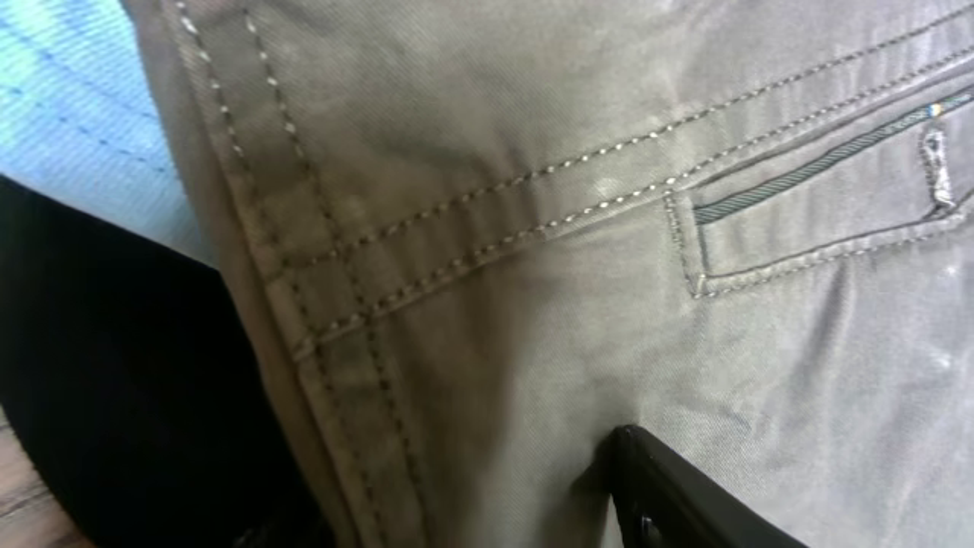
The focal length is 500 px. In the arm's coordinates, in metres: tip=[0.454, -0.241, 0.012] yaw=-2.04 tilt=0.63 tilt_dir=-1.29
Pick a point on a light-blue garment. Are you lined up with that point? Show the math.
Light-blue garment: at (63, 92)
Going straight down, the gripper lands at: (481, 453)
Offset right in the image ≈ -0.063 m
Offset up in the image ≈ 0.058 m
Image right, in the arm's axes = (cos(yaw), sin(yaw)) = (cos(-2.04), sin(-2.04)) = (-0.452, -0.892)
Image up, in the arm's axes = (-sin(yaw), cos(yaw)) = (0.892, -0.452)
Move = offset right · image right + offset up · image up = -0.063 · (-0.452, -0.892) + 0.058 · (0.892, -0.452) = (0.080, 0.030) m
Goal = tip + move = (0.454, -0.241) + (0.080, 0.030) = (0.534, -0.211) m
Length of the move = √(0.080² + 0.030²) = 0.085 m
Lined up (within 0.02 m)? 0.085 ≥ 0.02, so no
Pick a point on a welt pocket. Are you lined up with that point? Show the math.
Welt pocket: at (824, 192)
Going straight down, the gripper lands at: (481, 453)
Offset right in the image ≈ 0.060 m
Offset up in the image ≈ 0.050 m
Image right, in the arm's axes = (cos(yaw), sin(yaw)) = (cos(-2.04), sin(-2.04)) = (-0.452, -0.892)
Image up, in the arm's axes = (-sin(yaw), cos(yaw)) = (0.892, -0.452)
Move = offset right · image right + offset up · image up = 0.060 · (-0.452, -0.892) + 0.050 · (0.892, -0.452) = (0.017, -0.076) m
Goal = tip + move = (0.454, -0.241) + (0.017, -0.076) = (0.471, -0.317) m
Length of the move = √(0.017² + (-0.076)²) = 0.078 m
Lined up (within 0.02 m)? 0.078 ≥ 0.02, so no
